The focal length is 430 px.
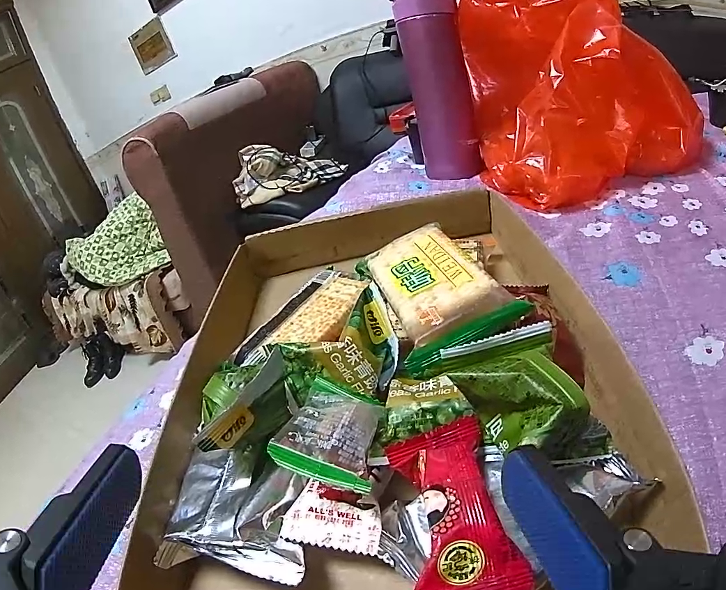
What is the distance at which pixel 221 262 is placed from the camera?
4.572 ft

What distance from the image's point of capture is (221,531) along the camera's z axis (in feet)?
0.46

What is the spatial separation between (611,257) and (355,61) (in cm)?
163.1

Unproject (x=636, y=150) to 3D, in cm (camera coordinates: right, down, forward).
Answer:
(25.1, -13.3, 31.7)

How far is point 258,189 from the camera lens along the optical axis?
134.1cm

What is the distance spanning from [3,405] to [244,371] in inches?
116.03

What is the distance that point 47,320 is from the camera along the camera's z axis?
7.913 feet

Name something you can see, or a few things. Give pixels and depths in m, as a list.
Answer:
- red candy packet (464, 529): 0.108 m
- purple flask (436, 76): 0.390 m
- red plastic bag (575, 83): 0.298 m
- shallow cardboard box (631, 382): 0.145 m
- yellow cracker pack (429, 278): 0.212 m

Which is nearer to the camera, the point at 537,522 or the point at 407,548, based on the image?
the point at 537,522

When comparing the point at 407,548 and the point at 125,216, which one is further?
the point at 125,216

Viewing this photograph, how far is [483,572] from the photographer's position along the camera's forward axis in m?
0.10

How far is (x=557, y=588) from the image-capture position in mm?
68

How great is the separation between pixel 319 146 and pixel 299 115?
17.8 cm

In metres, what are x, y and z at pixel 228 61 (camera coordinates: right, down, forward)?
(-0.671, -1.235, 1.925)

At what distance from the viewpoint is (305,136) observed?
1.71 m

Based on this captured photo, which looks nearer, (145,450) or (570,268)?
(145,450)

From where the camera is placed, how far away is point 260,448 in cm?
17.2

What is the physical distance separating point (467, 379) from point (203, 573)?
14.2 cm
